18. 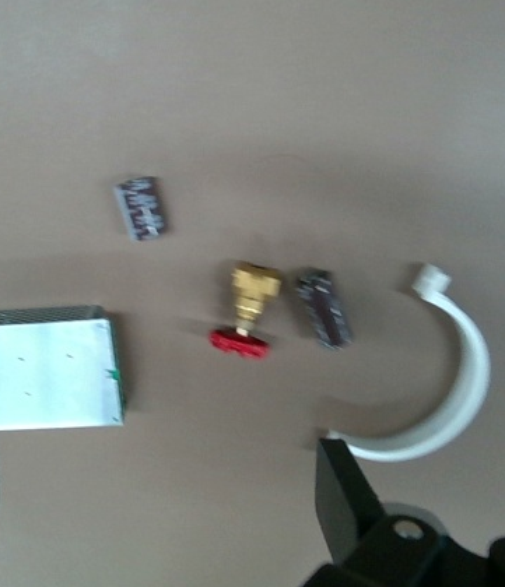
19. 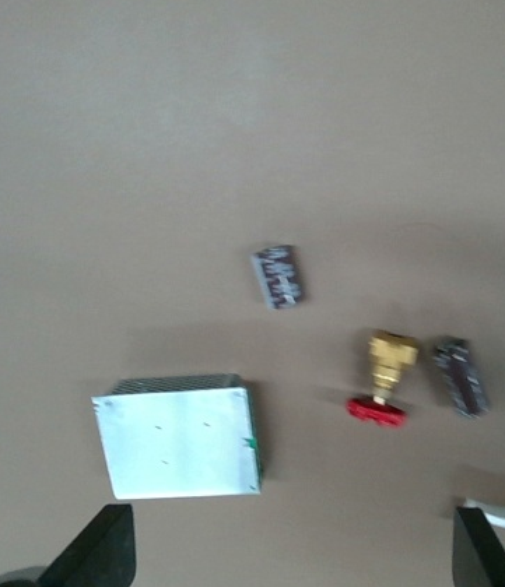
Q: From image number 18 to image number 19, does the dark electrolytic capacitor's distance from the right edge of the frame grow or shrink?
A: Shrink.
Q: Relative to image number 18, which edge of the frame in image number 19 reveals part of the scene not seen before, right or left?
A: Left.
